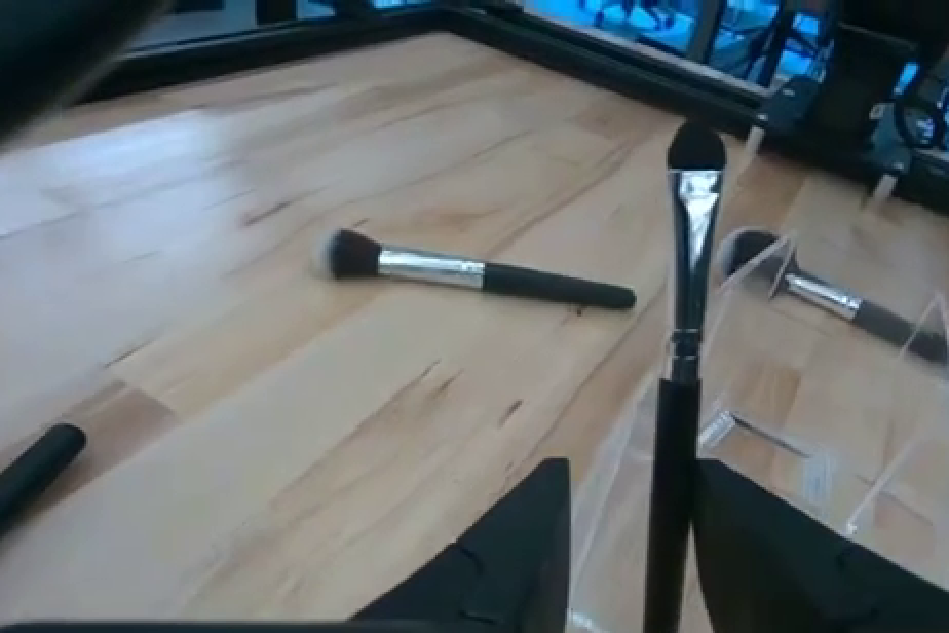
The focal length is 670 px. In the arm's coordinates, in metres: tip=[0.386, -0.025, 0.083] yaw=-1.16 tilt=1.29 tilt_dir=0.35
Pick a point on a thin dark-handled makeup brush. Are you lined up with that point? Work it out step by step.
Thin dark-handled makeup brush: pixel (674, 391)
Going straight down, the gripper lands at: (636, 492)
Offset right in the picture ≈ 0.001 m
Offset up in the picture ≈ 0.002 m
Picture right, in the arm's axes = (cos(yaw), sin(yaw)) = (cos(-1.16), sin(-1.16)) = (0.399, -0.917)
Picture up, in the arm's axes = (-sin(yaw), cos(yaw)) = (0.917, 0.399)
Move = offset right × picture right + offset up × picture up = 0.001 × (0.399, -0.917) + 0.002 × (0.917, 0.399) = (0.002, 0.000) m
New position = tip + move = (0.386, -0.025) + (0.002, 0.000) = (0.388, -0.025) m
Length of the move = √(0.002² + 0.000²) = 0.002 m
Lined up (within 0.02 m)? 0.002 < 0.02, so yes
